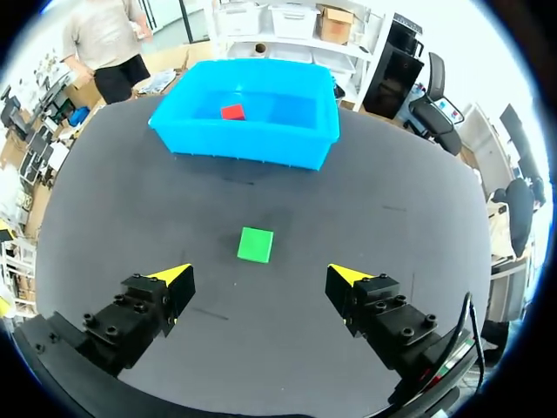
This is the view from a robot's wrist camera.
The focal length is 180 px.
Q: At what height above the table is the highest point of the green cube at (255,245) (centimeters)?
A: Approx. 2.8 cm
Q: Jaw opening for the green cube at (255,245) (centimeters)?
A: Approx. 2.9 cm
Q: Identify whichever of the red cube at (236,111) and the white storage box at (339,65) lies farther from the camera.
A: The white storage box
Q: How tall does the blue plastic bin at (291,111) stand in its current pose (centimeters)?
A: Approx. 6.9 cm
